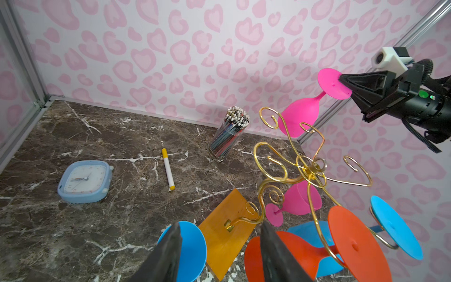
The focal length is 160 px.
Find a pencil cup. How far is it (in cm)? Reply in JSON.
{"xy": [229, 132], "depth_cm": 53.0}
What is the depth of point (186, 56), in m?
0.528
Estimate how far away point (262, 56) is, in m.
0.577
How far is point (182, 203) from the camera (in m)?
0.466
